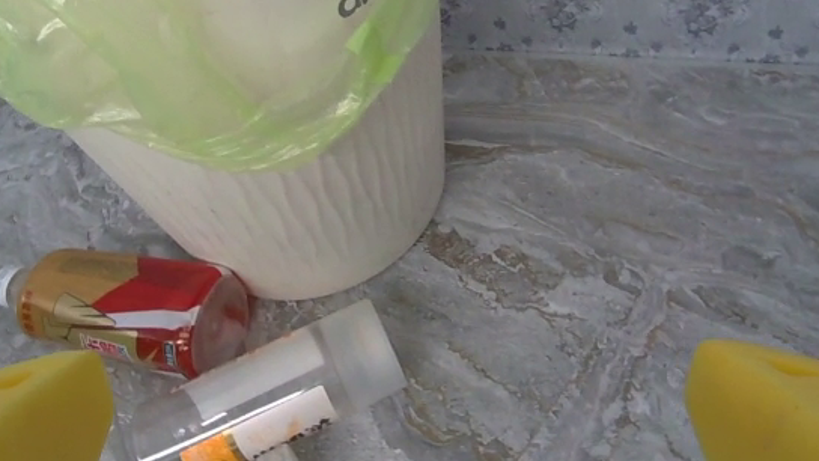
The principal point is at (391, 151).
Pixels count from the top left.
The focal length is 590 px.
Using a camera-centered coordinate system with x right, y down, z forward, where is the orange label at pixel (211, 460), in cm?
(-9.7, 16.7, 31.5)
